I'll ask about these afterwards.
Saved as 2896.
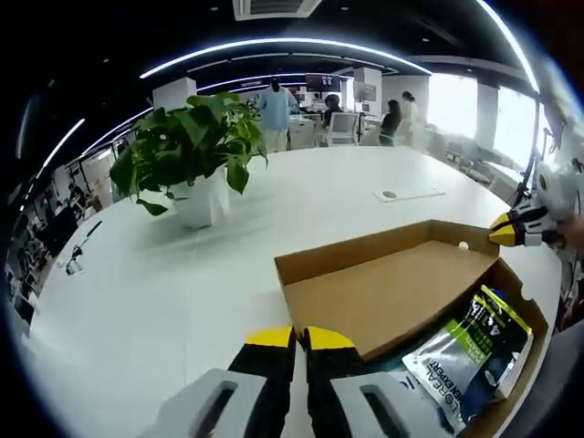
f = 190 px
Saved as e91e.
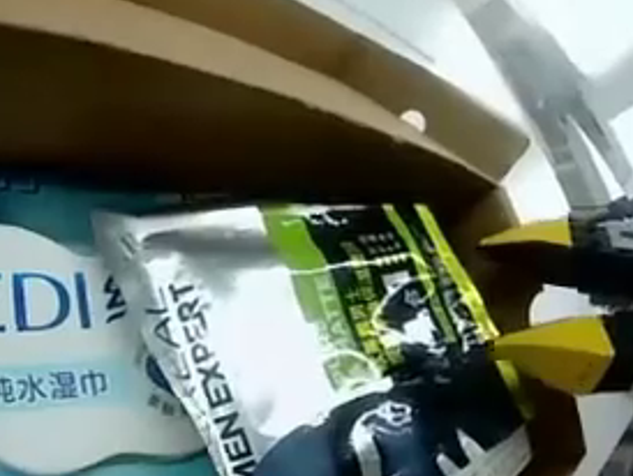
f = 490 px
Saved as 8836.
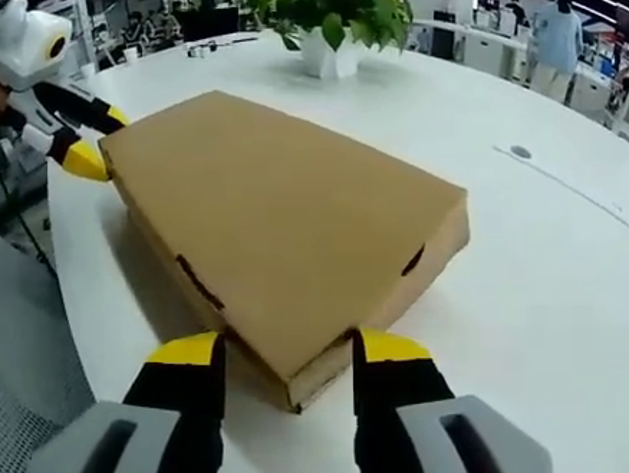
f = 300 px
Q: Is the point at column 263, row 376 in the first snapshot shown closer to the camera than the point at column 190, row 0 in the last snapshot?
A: yes
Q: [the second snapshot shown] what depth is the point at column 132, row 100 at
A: approx. 11.9cm
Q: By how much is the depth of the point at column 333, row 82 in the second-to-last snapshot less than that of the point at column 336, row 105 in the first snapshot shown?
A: 181.9cm
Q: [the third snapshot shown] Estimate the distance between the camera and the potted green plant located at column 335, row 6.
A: approx. 47.7cm
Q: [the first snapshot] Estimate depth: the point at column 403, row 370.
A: approx. 13.6cm
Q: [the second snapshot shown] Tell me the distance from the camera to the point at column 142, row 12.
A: approx. 21.3cm
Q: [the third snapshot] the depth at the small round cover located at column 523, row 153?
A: approx. 40.0cm
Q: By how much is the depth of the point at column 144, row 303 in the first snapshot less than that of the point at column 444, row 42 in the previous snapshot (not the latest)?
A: 49.7cm
